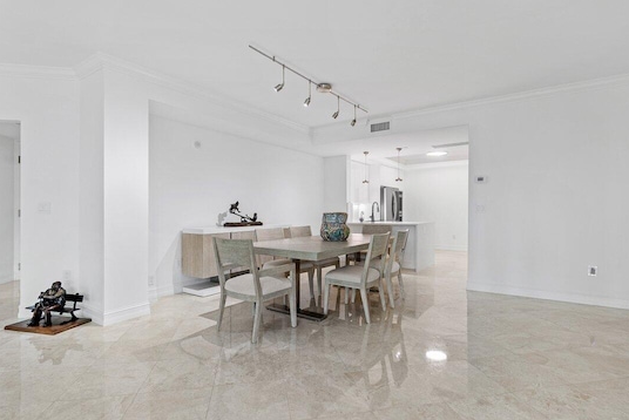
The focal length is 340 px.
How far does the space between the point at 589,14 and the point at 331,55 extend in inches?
79.1

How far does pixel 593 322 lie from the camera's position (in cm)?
312

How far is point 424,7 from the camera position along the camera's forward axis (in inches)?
96.0

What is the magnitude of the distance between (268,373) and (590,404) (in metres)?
1.85

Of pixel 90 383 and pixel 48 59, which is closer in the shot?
pixel 90 383

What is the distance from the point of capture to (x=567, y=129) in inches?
154

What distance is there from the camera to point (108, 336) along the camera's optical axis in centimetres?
293

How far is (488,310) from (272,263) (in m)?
2.41

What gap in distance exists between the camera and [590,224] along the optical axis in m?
3.76

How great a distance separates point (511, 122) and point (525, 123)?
0.52 ft

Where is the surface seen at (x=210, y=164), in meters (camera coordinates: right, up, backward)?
(-1.50, 0.65, -5.00)

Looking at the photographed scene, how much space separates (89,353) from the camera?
2579 millimetres

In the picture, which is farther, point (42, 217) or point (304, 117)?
point (304, 117)

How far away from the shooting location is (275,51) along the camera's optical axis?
3.15 metres

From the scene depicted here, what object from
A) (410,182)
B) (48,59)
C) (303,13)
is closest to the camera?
(303,13)

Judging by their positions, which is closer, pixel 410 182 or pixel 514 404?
pixel 514 404

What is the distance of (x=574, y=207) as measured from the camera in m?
3.86

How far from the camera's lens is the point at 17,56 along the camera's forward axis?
10.7 ft

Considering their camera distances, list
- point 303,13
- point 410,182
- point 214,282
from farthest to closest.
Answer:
point 410,182 → point 214,282 → point 303,13

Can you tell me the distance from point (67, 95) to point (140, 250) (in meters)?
1.72

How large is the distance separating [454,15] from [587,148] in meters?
2.53

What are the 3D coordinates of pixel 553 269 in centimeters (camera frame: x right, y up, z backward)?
(285, -71, -395)

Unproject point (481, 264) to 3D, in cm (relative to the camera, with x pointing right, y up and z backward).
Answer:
(221, -72, -440)
